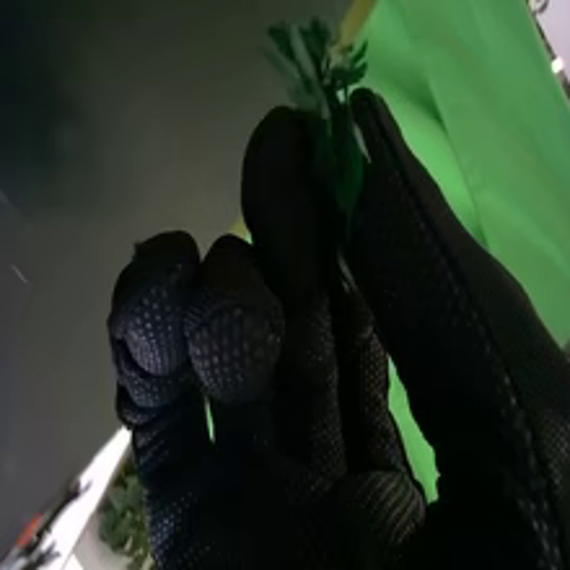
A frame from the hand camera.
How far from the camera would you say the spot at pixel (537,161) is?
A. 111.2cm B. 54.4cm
A
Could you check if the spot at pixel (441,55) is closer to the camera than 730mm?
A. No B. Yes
A
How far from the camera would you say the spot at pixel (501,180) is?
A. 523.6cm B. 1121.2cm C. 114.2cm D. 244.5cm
C
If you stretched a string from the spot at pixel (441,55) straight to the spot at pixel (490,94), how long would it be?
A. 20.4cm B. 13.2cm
A
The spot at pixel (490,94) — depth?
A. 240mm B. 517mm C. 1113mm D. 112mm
C
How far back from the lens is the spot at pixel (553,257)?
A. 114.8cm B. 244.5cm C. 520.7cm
A
